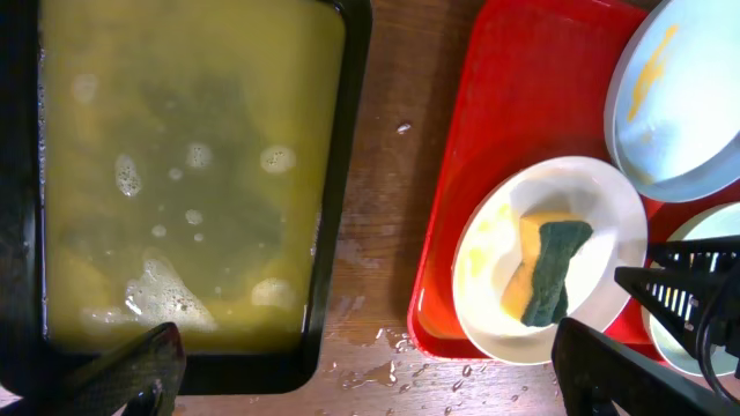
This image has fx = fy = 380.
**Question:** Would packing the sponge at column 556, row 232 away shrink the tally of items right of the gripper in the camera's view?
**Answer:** yes

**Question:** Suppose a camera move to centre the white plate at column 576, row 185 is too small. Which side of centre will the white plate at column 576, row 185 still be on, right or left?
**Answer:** right

